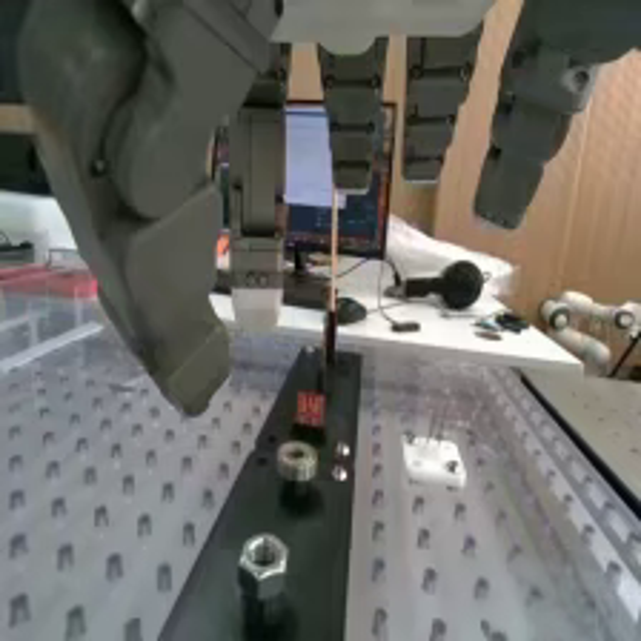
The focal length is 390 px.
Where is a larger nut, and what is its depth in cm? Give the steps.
Pixel: (264, 556)
Edge pixels: (238, 568), (284, 568)
Apparent span = 284 - 238 = 46 px
True span ≈ 1.8 cm
Depth = focal length · true span / apparent span = 390 · 1.8 / 46 = 15.3 cm
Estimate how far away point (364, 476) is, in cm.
25.4
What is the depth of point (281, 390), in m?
0.338
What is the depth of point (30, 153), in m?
1.156
